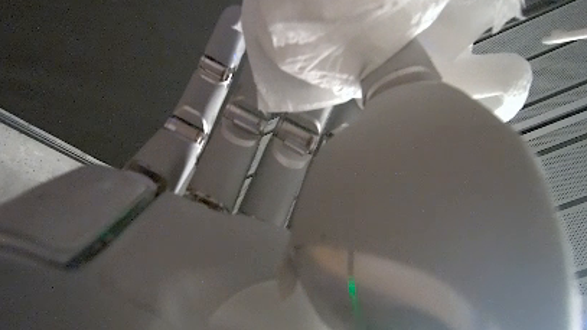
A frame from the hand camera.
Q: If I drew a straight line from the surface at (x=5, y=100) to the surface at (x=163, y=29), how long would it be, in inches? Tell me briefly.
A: Approximately 14.4 inches.
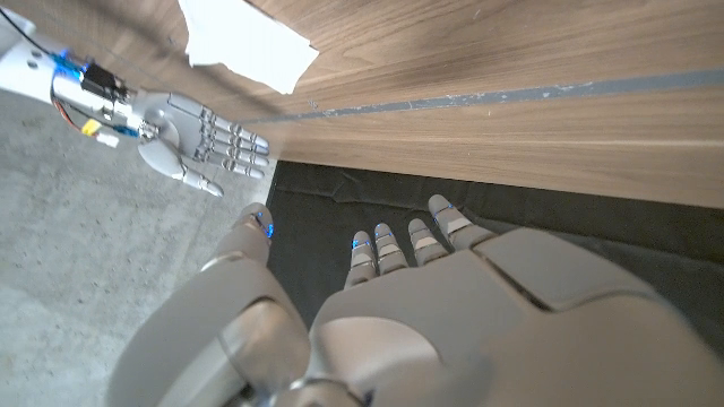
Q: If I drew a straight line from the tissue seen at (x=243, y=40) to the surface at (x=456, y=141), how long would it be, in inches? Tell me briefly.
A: Approximately 13.3 inches.
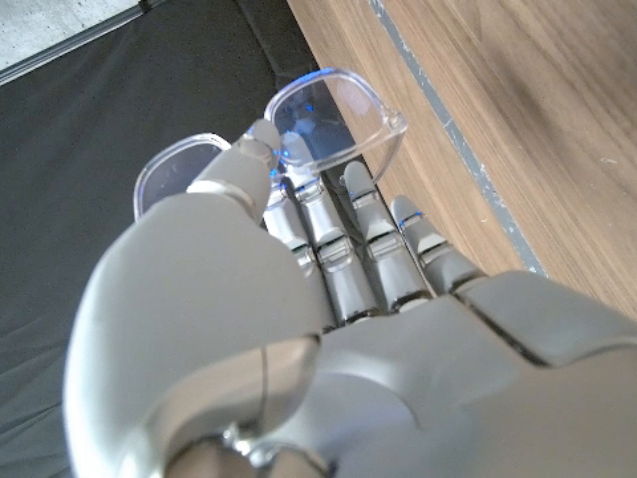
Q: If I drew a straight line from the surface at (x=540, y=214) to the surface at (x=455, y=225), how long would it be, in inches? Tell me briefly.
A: Approximately 5.0 inches.
